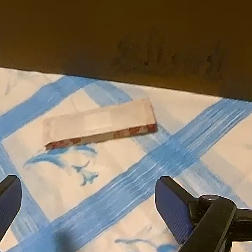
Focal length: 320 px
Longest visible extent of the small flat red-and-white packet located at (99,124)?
0.091 meters
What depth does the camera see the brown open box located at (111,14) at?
0.232 meters
